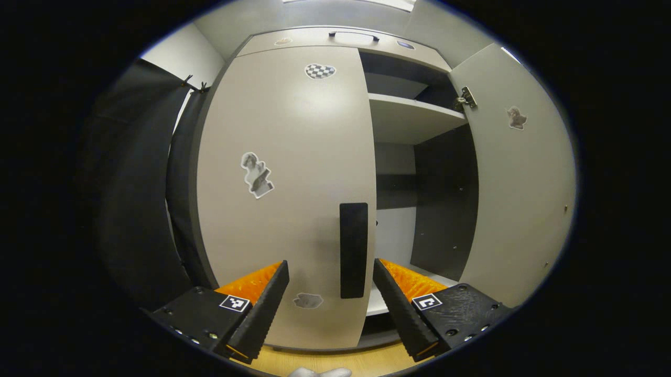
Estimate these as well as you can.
Camera distance of the black vertical handle at 353,250, in millimeters?
Answer:
About 172 millimeters
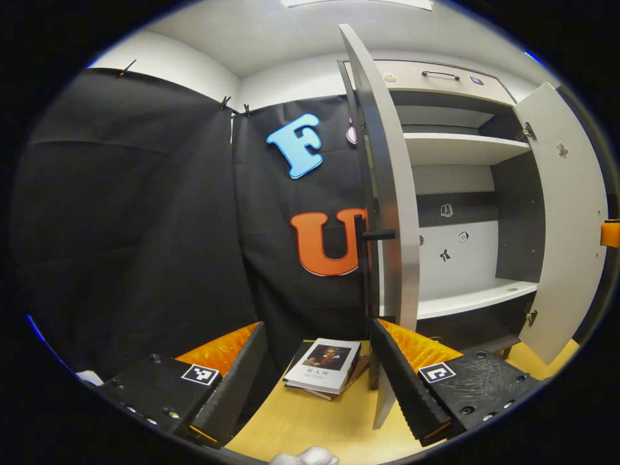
Camera distance of the book at 324,365, in millimeters?
Answer:
About 503 millimeters
